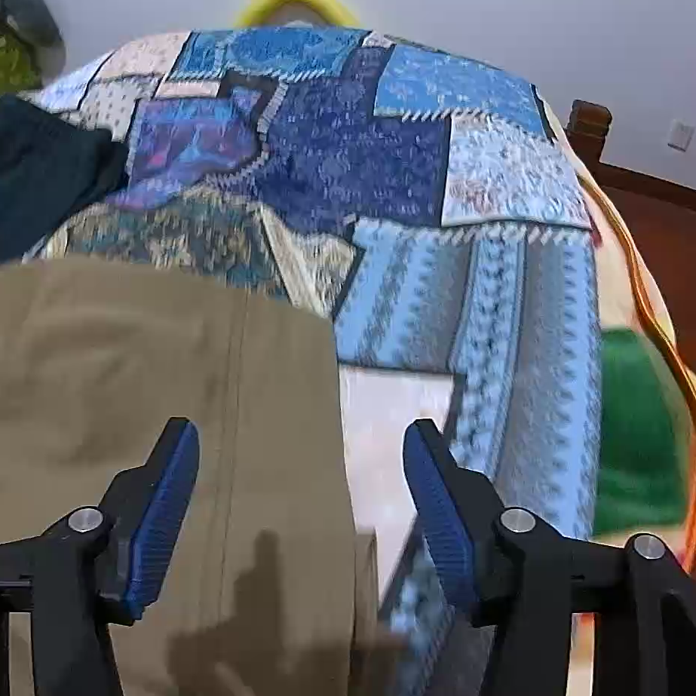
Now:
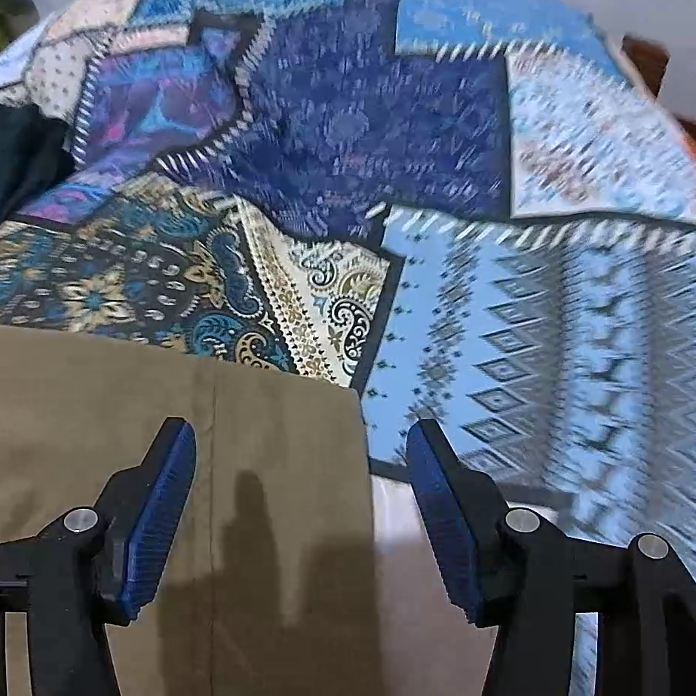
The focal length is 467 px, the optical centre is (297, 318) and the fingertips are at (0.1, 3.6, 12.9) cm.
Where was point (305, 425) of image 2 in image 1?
[298, 332]
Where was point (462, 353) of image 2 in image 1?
[399, 302]
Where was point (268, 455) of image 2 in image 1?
[274, 349]
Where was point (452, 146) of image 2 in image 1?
[405, 181]
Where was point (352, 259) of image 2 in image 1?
[332, 247]
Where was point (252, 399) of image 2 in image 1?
[267, 315]
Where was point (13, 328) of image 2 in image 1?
[111, 264]
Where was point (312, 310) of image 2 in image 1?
[305, 273]
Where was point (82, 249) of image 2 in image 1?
[158, 225]
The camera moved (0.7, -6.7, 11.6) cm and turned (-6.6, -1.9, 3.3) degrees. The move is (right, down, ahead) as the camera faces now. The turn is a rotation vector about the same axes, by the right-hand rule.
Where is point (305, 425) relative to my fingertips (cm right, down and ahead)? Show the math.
In image 1: (298, 332)
Lens distortion: small
Corrected for the turn = (298, 332) rotated by (6.6, 1.9, -3.3) degrees = (313, 278)
Shift in y = 278 - 425 = -147 px
Pixels from centre = 278 - 318 = -40 px
Depth = (focal length × move down - pixels from centre × move ahead) / shift = (467 × (-6.7) - (-40) × 11.6) / (-147) = (-3128.9 - (-464)) / (-147) = -2664.9 / (-147) = 18.1 cm
Right of the camera = (x - centre x) × depth / focal length = (305 - 297) × 18.1 / 467 = 0.3 cm
Down from the camera = (y - centre y) × depth / focal length = (425 - 318) × 18.1 / 467 = 4.1 cm
From the fingertips = (right, down, depth) - fingertips = (0.3, 4.1, 18.1) - (0.1, 3.6, 12.9) = (0.2, 0.5, 5.2) cm
Between the fingers? no
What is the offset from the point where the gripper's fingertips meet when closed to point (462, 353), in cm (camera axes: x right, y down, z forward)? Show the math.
In image 1: (399, 302)
Lens distortion: small
Corrected for the turn = (399, 302) rotated by (6.6, 1.9, -3.3) degrees = (414, 241)
Shift in y = 241 - 353 = -112 px
Pixels from centre = 241 - 318 = -77 px
Depth = (focal length × move down - pixels from centre × move ahead) / shift = (467 × (-6.7) - (-77) × 11.6) / (-112) = (-3128.9 - (-893.2)) / (-112) = -2235.7 / (-112) = 20.0 cm
Right of the camera ≈ 7.4 cm
Down from the camera ≈ 1.6 cm
From the fingertips = (right, down, depth) - fingertips = (7.4, 1.6, 20.0) - (0.1, 3.6, 12.9) = (7.3, -2.0, 7.1) cm
Between the fingers? no
